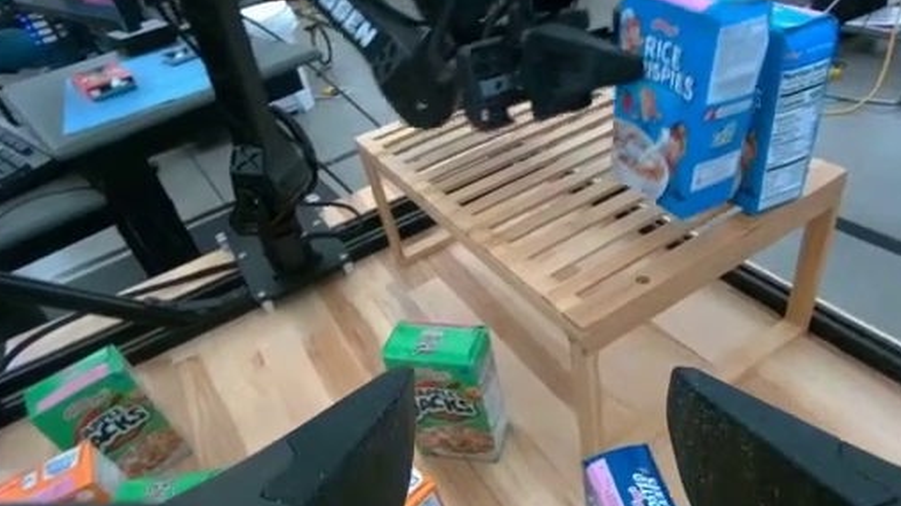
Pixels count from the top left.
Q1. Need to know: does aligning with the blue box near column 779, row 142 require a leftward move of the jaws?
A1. No

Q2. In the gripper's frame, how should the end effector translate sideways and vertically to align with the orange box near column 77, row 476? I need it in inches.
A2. left 11.5, then down 7.6

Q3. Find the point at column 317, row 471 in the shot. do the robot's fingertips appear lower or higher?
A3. Higher

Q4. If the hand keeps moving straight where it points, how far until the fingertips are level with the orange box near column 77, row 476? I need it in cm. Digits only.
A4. 22.0

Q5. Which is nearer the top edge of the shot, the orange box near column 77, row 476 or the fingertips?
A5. The fingertips

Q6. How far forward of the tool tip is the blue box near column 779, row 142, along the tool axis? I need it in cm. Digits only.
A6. 28.1

